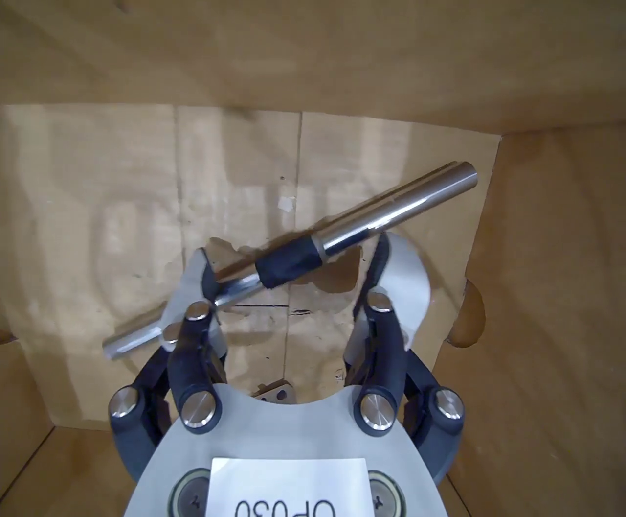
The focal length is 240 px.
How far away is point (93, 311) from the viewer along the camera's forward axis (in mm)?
381
